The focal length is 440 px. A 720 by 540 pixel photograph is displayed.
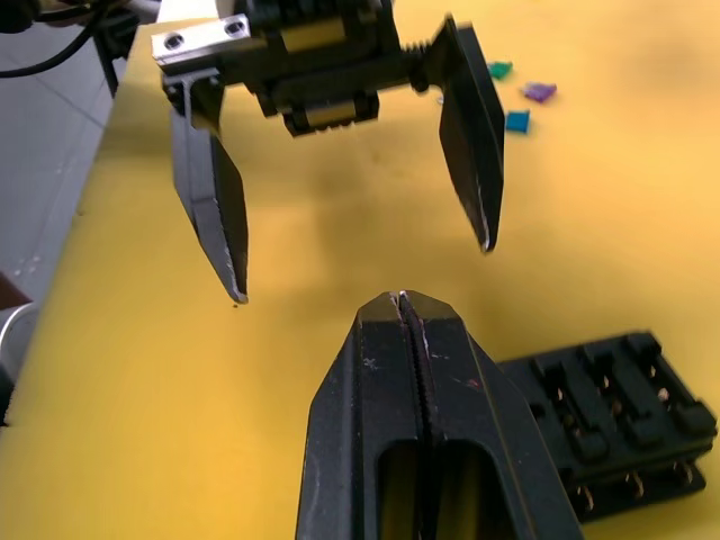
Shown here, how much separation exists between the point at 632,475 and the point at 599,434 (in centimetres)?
1.9

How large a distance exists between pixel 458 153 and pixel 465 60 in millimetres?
29

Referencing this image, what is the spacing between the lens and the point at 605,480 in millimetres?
114

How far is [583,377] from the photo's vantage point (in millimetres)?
128

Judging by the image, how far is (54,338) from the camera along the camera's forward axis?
174 mm

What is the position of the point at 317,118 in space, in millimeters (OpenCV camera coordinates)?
(-15, -55, 164)

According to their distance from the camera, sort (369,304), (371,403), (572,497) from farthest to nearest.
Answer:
(572,497), (369,304), (371,403)

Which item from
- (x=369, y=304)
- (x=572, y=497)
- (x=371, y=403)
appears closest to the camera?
(x=371, y=403)

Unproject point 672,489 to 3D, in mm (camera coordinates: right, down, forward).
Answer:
(89, 63, 122)

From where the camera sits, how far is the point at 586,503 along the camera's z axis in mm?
118

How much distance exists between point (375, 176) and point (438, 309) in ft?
0.514

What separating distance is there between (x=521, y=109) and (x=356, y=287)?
0.168 m

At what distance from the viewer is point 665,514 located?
0.125 meters

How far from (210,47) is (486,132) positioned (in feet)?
0.295

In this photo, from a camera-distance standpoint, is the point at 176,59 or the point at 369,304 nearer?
the point at 369,304

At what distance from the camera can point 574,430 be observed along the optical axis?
11.8 cm

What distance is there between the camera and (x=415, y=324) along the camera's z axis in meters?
0.077

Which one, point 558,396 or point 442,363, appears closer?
point 442,363

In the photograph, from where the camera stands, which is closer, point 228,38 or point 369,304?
point 369,304

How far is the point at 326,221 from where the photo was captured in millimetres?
208

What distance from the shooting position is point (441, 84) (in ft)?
0.513

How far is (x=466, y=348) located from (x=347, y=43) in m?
0.114

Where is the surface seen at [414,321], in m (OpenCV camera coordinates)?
(0.010, 0.010, 0.078)
